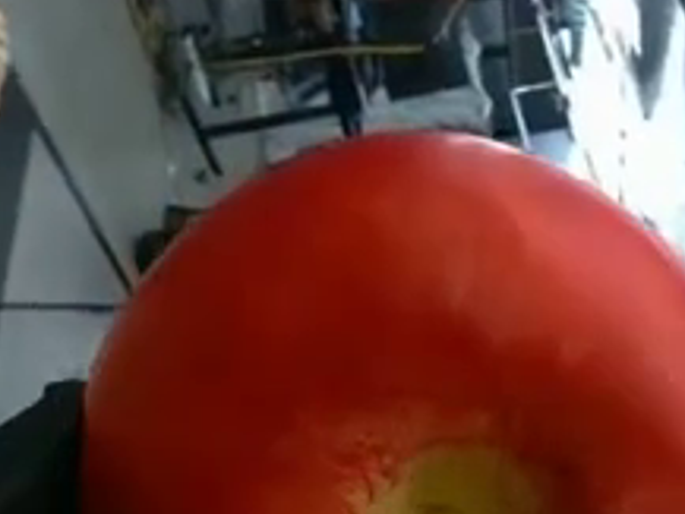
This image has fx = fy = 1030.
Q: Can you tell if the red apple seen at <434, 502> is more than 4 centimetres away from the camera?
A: yes
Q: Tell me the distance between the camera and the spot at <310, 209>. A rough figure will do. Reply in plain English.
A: I'd say 9 centimetres.
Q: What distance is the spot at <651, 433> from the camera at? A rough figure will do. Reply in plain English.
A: I'd estimate 9 centimetres.
